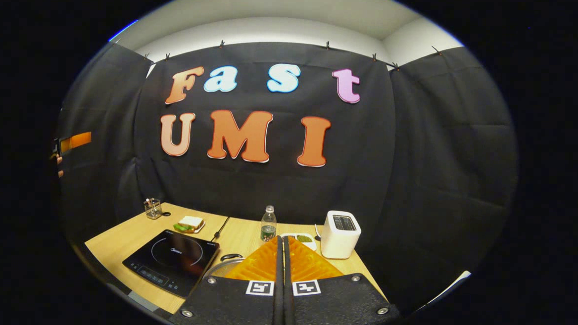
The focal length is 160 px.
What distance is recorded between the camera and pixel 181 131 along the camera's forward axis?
0.729m

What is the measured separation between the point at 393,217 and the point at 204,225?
102.9cm

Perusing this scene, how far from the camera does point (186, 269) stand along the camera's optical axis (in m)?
0.272

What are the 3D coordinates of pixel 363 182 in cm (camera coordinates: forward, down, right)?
(84.3, 13.0, 43.8)

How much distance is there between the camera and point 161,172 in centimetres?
73.1

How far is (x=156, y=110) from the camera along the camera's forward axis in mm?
672

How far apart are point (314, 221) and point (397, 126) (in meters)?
0.879

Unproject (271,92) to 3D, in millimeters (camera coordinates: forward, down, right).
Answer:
(824, -458, -93)

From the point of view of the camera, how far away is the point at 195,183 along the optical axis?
790 mm

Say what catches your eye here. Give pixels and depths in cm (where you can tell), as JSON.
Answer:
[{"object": "induction cooktop", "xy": [171, 260], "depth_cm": 27.9}, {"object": "pot", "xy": [223, 265], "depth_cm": 33.5}, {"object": "desk", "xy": [112, 243]}]

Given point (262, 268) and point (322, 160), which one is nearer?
point (262, 268)

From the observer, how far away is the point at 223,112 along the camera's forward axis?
0.776 metres

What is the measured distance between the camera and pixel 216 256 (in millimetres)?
412

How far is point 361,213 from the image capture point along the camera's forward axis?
84.5 cm

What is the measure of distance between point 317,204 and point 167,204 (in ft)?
2.958

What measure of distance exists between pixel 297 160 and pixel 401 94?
93.8 cm

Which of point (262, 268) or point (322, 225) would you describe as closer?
point (262, 268)
